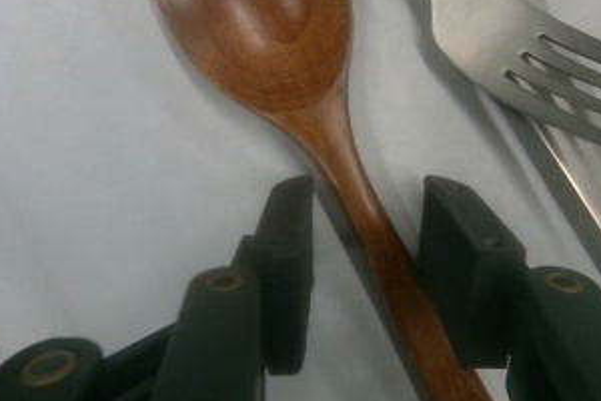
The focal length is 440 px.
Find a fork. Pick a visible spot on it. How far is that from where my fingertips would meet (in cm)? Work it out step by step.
Where the fingertips would meet: pixel (362, 206), depth ≈ 11.2 cm
Fork: pixel (503, 41), depth ≈ 10.5 cm
Ahead = object depth - fingertip depth = 10.5 - 11.2 = -0.7 cm
Right of the fingertips ≈ 3.4 cm
Down from the fingertips ≈ -4.0 cm
Straight-line distance = √(ahead² + right² + down²) = √((-0.7)² + 3.4² + (-4.0)²) = 5.3 cm
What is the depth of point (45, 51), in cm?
11.0
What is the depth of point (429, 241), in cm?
8.7
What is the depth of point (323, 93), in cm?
9.9
